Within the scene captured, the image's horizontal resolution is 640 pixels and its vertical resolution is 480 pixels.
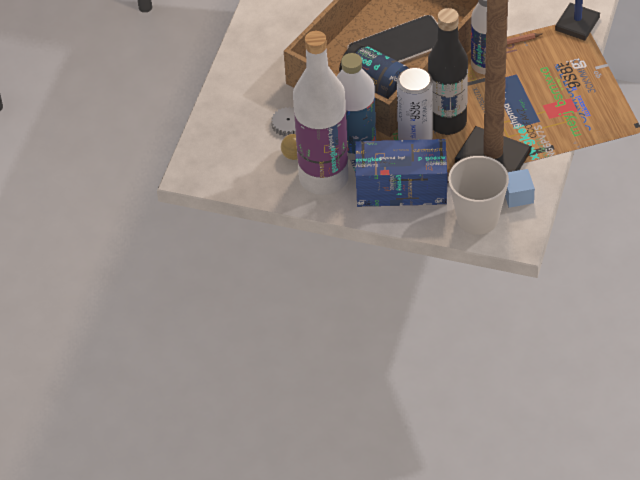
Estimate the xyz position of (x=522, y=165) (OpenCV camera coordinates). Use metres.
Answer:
(0.308, -0.113, 3.445)

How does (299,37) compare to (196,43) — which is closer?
(299,37)

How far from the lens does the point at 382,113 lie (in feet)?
11.361

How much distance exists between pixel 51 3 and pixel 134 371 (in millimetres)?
939

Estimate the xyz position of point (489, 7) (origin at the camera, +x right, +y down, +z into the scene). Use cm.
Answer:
(23.9, -32.8, 319.3)

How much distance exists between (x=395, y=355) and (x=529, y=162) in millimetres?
649

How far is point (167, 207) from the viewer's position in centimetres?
421.7

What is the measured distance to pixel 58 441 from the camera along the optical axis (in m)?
3.899

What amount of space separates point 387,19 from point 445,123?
0.862 ft

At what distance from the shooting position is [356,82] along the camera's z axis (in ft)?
11.003

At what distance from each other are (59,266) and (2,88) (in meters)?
0.469

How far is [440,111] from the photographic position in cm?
345.4

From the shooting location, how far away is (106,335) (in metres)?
4.037

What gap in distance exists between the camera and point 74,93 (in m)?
4.408

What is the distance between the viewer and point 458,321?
4.025m

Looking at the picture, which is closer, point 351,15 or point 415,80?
point 415,80

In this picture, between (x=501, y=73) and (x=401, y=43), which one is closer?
(x=501, y=73)
